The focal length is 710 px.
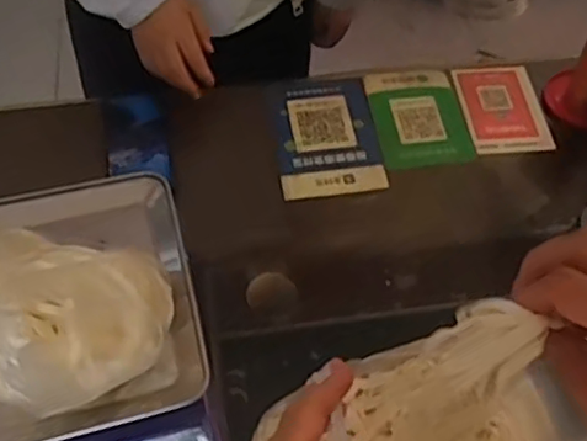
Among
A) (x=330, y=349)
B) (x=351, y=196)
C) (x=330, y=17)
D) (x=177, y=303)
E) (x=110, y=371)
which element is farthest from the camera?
(x=330, y=17)

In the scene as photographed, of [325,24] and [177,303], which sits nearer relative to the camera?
[177,303]

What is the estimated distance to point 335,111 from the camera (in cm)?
91.0

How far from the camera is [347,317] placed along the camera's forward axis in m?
0.743

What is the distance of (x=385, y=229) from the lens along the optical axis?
0.831 metres

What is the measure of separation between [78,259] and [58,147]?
0.412 meters

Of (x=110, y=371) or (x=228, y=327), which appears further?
(x=228, y=327)

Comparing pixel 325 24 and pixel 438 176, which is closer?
pixel 438 176

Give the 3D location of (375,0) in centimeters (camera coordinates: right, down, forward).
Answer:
(24.8, -65.9, 212.8)

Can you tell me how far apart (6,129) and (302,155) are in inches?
14.94

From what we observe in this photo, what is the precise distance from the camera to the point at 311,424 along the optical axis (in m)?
0.372

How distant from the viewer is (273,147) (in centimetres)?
88.0

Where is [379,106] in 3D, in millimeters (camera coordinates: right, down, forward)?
(111, -147, 914)

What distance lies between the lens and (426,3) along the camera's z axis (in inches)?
85.51

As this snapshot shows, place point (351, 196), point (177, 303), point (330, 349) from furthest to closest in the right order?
point (351, 196), point (330, 349), point (177, 303)

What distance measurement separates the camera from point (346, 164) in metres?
0.865

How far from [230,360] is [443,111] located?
427 mm

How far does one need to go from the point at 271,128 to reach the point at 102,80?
33.2 centimetres

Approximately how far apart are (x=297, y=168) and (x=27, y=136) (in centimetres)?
35.6

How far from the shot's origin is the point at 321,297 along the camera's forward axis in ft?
2.528

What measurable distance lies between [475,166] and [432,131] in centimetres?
7.1

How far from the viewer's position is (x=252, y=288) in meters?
0.757

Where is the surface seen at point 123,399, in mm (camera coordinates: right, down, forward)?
(-138, 146, 585)
